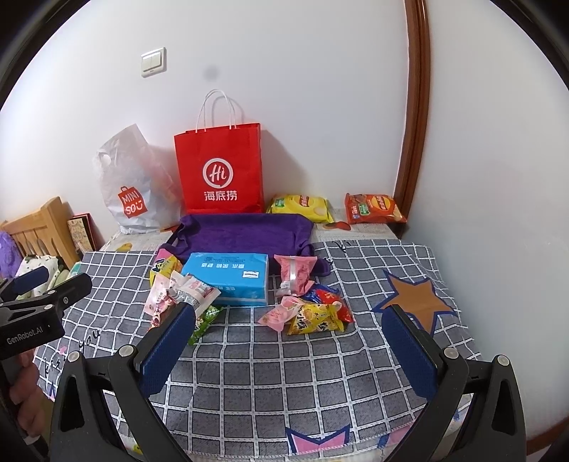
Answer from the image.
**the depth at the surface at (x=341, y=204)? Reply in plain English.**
In camera coordinates, the surface at (x=341, y=204) has a depth of 0.726 m.

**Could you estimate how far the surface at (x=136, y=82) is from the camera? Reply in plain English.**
The surface at (x=136, y=82) sits 0.424 m from the camera.

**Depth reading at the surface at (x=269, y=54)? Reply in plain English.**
The surface at (x=269, y=54) sits 0.439 m from the camera.

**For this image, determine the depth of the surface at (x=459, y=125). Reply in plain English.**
Relative to the camera, the surface at (x=459, y=125) sits at a depth of 0.372 m.

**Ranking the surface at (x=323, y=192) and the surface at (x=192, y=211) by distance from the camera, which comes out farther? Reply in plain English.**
Of the surface at (x=323, y=192) and the surface at (x=192, y=211), the one with the larger depth is the surface at (x=323, y=192).

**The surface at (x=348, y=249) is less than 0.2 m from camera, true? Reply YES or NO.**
NO.

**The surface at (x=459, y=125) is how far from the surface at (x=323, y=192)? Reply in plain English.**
From the surface at (x=323, y=192) to the surface at (x=459, y=125) it is 0.479 m.

